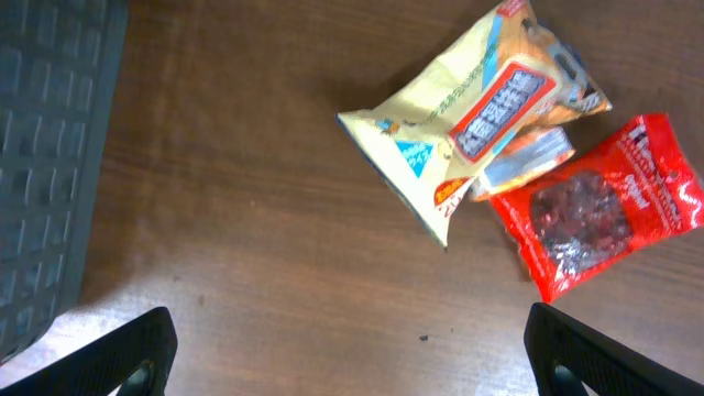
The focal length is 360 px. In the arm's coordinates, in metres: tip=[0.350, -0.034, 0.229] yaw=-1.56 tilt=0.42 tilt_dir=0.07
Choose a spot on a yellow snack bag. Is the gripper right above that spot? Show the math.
Yellow snack bag: at (504, 83)
Where the gripper would land: (358, 227)
Error right in the picture ≈ 0.114 m
Error up in the picture ≈ 0.121 m
Picture right, in the arm's axes = (cos(yaw), sin(yaw)) = (cos(-1.56), sin(-1.56)) = (0.011, -1.000)
Picture up, in the arm's axes = (-sin(yaw), cos(yaw)) = (1.000, 0.011)
Move = error right × picture right + error up × picture up = 0.114 × (0.011, -1.000) + 0.121 × (1.000, 0.011) = (0.122, -0.113) m
Goal = tip + move = (0.350, -0.034) + (0.122, -0.113) = (0.472, -0.147) m
Length of the move = √(0.122² + (-0.113)²) = 0.166 m
Lined up (within 0.02 m)? 0.166 ≥ 0.02, so no
